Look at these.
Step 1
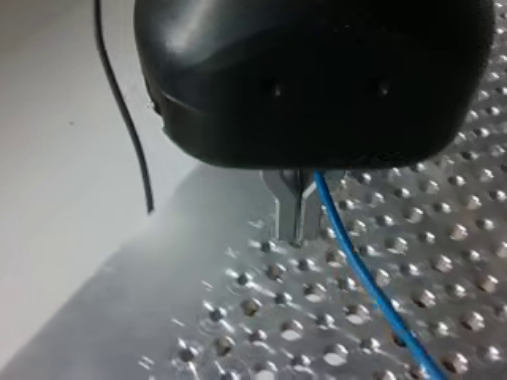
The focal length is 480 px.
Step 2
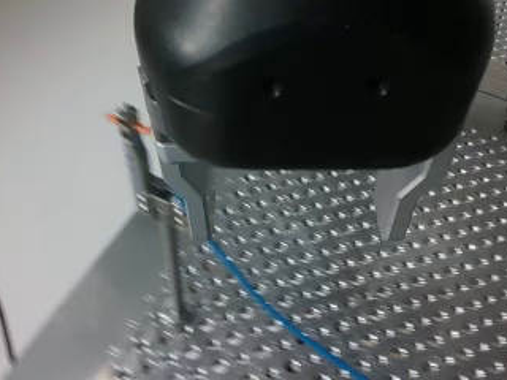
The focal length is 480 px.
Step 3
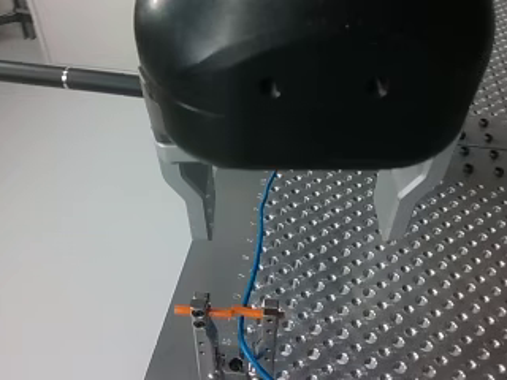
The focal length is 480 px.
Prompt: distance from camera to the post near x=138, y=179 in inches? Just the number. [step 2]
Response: 8.7

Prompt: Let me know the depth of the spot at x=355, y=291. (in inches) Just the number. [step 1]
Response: 8.0

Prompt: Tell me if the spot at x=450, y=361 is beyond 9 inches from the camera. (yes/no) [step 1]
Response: No

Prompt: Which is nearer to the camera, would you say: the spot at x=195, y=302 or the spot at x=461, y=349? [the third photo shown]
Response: spot at x=195, y=302

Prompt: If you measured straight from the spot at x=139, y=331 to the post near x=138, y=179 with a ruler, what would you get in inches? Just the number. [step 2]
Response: 5.2

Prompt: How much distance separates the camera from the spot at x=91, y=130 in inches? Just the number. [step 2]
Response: 16.9

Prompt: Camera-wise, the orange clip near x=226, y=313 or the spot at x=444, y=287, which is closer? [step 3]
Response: orange clip near x=226, y=313

